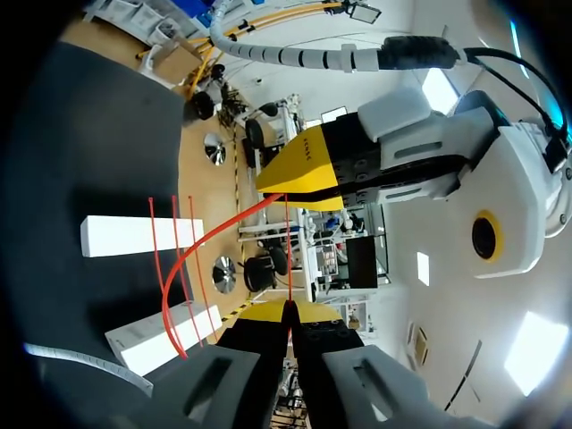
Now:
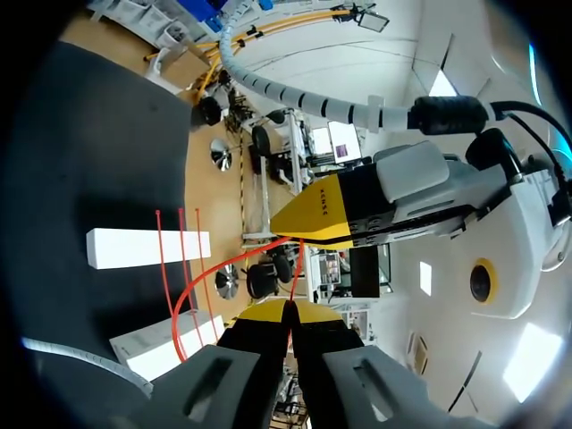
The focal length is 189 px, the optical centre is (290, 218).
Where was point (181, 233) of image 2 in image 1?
[175, 220]
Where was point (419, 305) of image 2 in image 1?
[417, 295]
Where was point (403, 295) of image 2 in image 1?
[401, 286]
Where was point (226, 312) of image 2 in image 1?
[223, 305]
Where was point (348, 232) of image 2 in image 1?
[334, 181]
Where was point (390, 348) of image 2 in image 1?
[389, 339]
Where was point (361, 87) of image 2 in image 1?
[354, 78]
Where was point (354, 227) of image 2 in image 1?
[340, 172]
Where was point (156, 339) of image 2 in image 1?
[151, 330]
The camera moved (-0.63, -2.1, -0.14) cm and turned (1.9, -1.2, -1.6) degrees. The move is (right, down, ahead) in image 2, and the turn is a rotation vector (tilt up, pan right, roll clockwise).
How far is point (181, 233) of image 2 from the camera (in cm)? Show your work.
In image 1: (175, 220)
Lens distortion: too large to triangulate
Depth by eye ~ 33.9 cm
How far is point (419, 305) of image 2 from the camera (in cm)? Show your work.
In image 1: (417, 295)
Lens distortion: too large to triangulate
Depth by eye ~ 302.2 cm
